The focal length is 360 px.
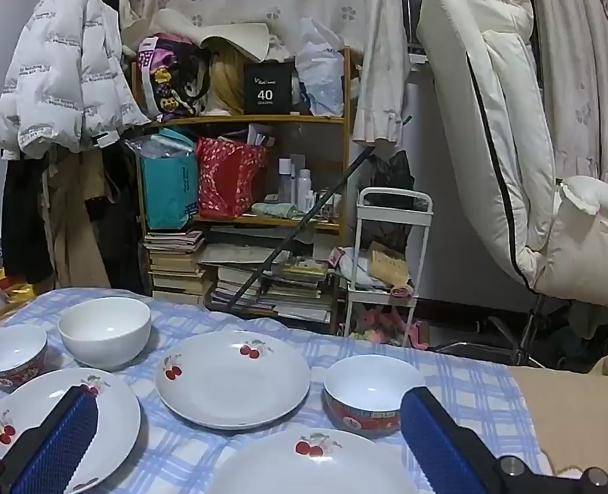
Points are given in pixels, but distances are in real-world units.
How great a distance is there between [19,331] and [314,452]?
42.4cm

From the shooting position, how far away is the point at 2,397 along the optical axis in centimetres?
30.0

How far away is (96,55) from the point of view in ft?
2.765

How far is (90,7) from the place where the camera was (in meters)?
0.814

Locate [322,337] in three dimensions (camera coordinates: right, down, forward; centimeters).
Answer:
(2.9, 13.6, 53.0)

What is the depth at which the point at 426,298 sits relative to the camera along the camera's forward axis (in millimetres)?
1422

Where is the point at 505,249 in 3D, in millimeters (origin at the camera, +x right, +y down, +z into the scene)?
(448, -5, 702)

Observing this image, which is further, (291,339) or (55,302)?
(55,302)

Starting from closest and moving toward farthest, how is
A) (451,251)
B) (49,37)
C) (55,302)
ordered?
(55,302) < (49,37) < (451,251)

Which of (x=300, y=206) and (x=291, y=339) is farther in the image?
(x=300, y=206)

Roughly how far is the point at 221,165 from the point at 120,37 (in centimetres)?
60.4

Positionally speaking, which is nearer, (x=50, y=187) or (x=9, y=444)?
(x=9, y=444)

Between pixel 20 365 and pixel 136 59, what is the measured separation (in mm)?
1028

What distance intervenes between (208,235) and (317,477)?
3.345ft

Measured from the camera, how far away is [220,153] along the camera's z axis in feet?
3.465

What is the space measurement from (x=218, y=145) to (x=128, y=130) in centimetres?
31.0

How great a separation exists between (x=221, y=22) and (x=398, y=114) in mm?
768

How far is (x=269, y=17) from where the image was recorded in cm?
110.6

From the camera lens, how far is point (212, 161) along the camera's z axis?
1.068 meters

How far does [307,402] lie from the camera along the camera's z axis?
15.26 inches

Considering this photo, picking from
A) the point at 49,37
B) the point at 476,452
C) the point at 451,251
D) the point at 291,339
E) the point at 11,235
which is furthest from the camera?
the point at 451,251

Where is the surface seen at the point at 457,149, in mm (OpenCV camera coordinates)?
(421, -269, 886)

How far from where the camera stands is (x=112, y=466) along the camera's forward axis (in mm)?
247
